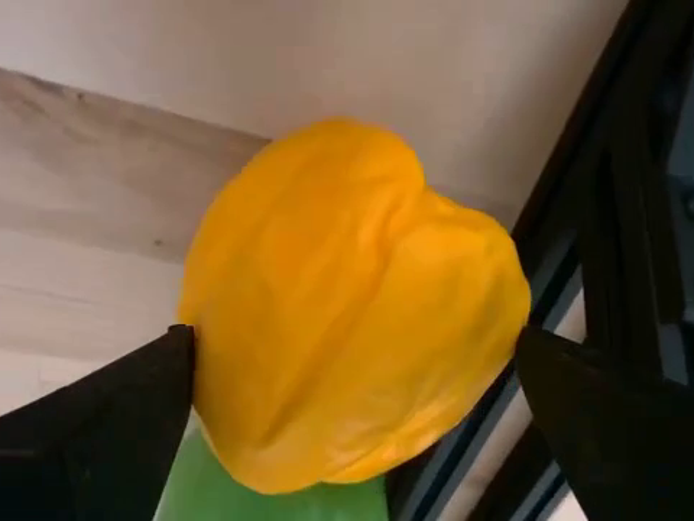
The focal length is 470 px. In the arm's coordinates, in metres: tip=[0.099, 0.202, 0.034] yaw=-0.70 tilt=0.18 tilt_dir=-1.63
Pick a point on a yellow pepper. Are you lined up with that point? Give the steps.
Yellow pepper: pixel (352, 295)
Going straight down, the gripper lands at: (367, 343)
Gap right in the picture: about -0.006 m
Gap up in the picture: about 0.020 m
Picture right, in the arm's axes = (cos(yaw), sin(yaw)) = (cos(-0.70), sin(-0.70)) = (0.765, -0.644)
Picture up, in the arm's axes = (-sin(yaw), cos(yaw)) = (0.644, 0.765)
Move = gap right * picture right + gap up * picture up = -0.006 * (0.765, -0.644) + 0.020 * (0.644, 0.765) = (0.008, 0.019) m
Goal = tip + move = (0.099, 0.202) + (0.008, 0.019) = (0.107, 0.221) m
Length of the move = sqrt(0.008^2 + 0.019^2) = 0.021 m
Lined up (within 0.02 m)? 0.021 >= 0.02, so no
